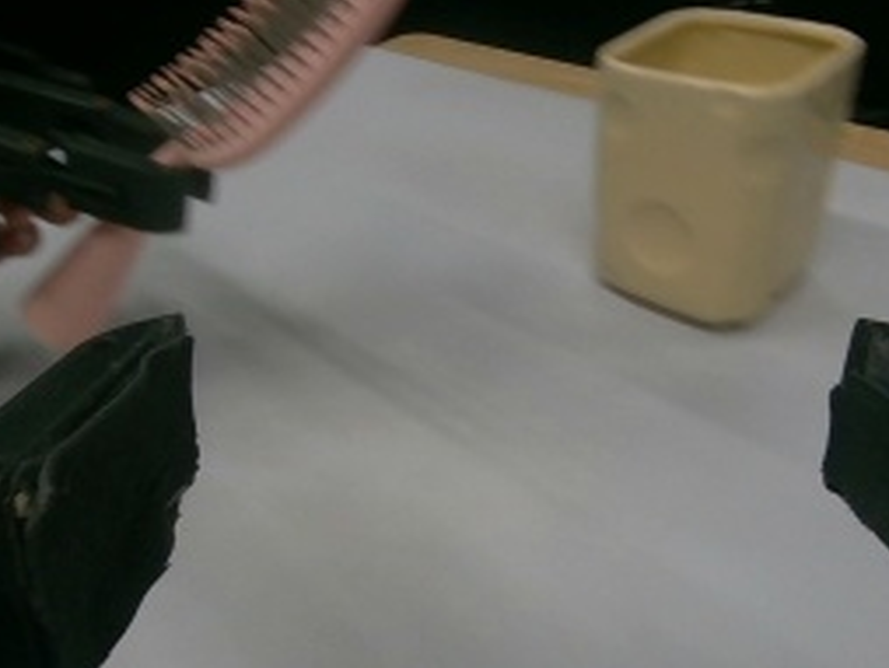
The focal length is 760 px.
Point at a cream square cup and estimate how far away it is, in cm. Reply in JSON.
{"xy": [715, 159], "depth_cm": 28.0}
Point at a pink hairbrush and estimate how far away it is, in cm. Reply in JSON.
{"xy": [278, 5], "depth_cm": 23.7}
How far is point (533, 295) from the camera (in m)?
0.36
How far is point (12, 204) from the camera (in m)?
0.26
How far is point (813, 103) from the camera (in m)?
0.27
